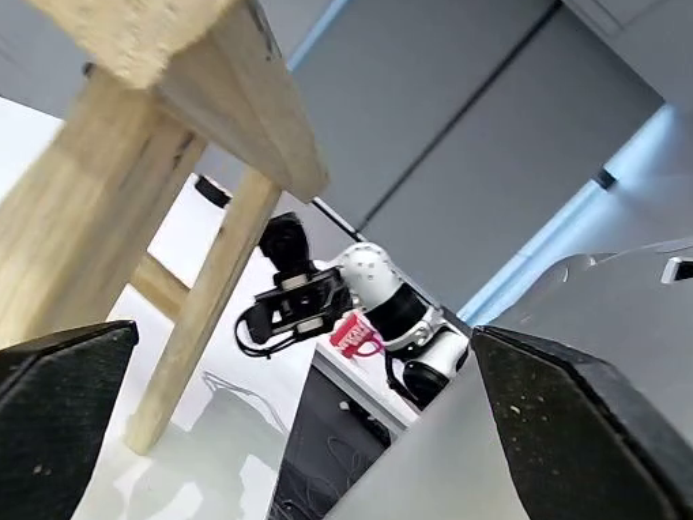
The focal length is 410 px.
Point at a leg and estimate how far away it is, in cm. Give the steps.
Location: (252, 206)
Opposite edges: (184, 305), (217, 321)
Apparent size = √((217 - 184)² + (321 - 305)²) = 37 px
Real size ≈ 2.4 cm
Depth = focal length × real size / apparent size = 410 × 2.4 / 37 = 26.6 cm
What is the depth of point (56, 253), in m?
0.130
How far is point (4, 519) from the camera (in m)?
0.059
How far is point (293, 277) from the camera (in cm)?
36.1
